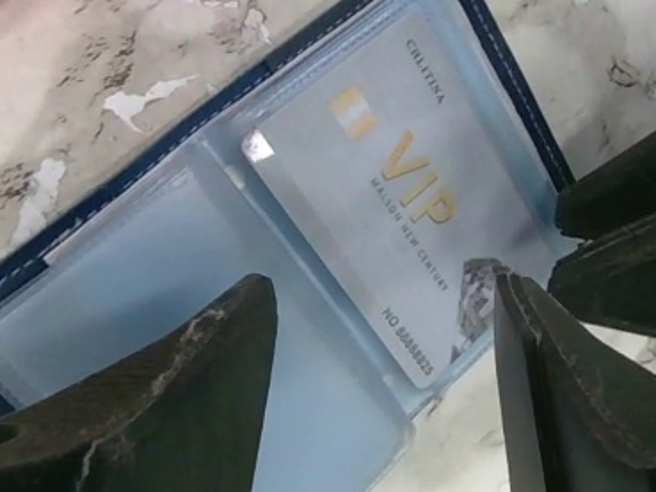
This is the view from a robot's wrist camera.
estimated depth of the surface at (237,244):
17.8 cm
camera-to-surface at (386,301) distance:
19.8 cm
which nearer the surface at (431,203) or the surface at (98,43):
the surface at (98,43)
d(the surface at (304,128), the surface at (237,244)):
3.1 cm
